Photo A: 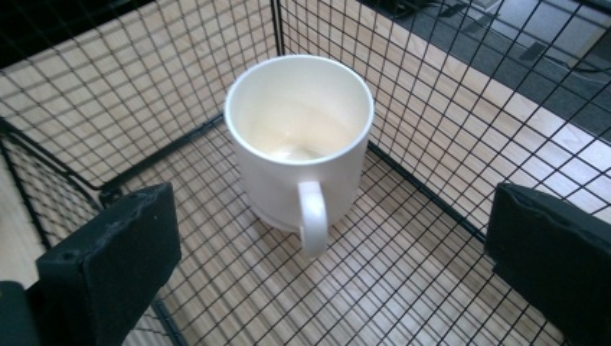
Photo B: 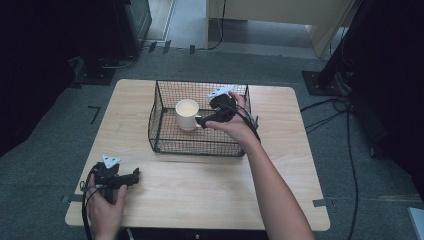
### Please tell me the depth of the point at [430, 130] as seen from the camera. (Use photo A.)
roughly 27.6 centimetres

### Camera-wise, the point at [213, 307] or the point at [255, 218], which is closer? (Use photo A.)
the point at [213, 307]

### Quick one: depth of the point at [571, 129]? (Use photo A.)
roughly 27.2 centimetres

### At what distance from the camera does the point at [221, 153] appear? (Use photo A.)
roughly 27.3 centimetres

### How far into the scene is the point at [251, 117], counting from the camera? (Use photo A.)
roughly 20.2 centimetres

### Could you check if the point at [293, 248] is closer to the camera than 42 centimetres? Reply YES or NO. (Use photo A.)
YES

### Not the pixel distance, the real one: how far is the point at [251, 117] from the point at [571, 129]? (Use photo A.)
roughly 27.7 centimetres

